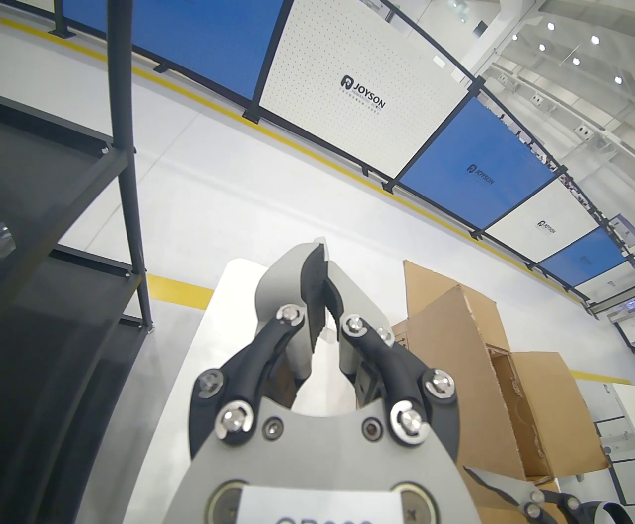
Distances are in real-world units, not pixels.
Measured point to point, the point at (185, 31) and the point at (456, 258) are 9.5 feet apart.
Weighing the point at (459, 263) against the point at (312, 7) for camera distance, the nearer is the point at (312, 7).
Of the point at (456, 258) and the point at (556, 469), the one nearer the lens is the point at (556, 469).
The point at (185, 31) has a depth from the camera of 5.0 feet.
